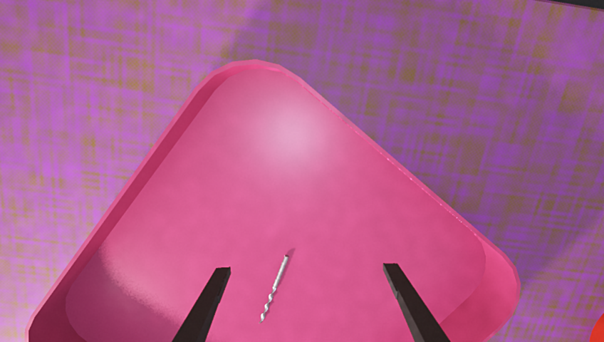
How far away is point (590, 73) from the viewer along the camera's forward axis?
211mm

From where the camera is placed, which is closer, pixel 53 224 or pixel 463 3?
pixel 463 3

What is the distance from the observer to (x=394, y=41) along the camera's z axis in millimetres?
204

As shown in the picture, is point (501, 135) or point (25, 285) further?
point (25, 285)

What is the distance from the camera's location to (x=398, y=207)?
23.0 centimetres

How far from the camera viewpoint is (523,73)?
210mm

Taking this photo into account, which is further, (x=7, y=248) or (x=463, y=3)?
(x=7, y=248)

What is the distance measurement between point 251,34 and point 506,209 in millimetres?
219

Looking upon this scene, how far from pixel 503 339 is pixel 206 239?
255 mm

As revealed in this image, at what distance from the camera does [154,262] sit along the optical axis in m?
0.238

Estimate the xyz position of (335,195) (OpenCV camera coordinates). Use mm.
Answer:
(24, 18, 227)

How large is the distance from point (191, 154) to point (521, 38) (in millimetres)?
230

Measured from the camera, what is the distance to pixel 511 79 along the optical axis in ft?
0.692

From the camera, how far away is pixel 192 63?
0.206 m

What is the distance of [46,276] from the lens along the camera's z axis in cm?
24.3

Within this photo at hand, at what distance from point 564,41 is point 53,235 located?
1.245 feet

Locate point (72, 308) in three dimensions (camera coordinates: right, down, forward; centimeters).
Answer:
(-17.9, 10.8, 24.7)
